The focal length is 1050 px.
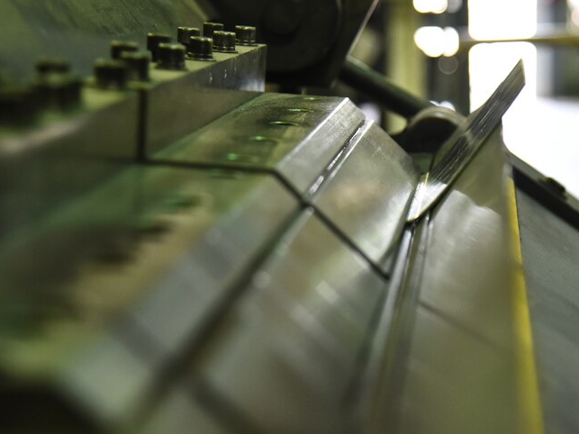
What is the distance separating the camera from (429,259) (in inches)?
28.6

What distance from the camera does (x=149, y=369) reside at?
40cm

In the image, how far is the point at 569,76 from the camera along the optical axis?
9452 mm

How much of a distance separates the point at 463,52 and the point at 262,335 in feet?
9.66

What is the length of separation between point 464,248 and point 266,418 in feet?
0.99

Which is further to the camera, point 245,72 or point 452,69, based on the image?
point 452,69

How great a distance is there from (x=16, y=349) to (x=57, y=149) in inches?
6.8

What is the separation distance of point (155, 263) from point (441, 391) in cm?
17

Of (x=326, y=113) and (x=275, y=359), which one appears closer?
(x=275, y=359)

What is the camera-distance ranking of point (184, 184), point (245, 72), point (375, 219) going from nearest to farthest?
point (184, 184) → point (375, 219) → point (245, 72)

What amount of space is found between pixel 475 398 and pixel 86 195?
0.23 meters

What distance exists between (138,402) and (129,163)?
0.28 m

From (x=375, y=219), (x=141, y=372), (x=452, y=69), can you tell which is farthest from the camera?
(x=452, y=69)

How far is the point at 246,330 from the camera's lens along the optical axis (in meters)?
0.49

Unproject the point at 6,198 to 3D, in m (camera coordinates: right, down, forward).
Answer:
(-0.12, -0.01, 0.47)

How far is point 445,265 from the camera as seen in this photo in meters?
0.70

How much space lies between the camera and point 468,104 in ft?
11.6

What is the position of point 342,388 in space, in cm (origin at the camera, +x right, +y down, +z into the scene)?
(3, 9, 52)

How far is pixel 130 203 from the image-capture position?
0.56 m

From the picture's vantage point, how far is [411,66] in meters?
4.96

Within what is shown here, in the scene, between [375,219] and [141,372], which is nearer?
[141,372]

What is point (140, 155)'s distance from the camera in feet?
2.14

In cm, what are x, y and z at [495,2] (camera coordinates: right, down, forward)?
(200, -208, 1004)
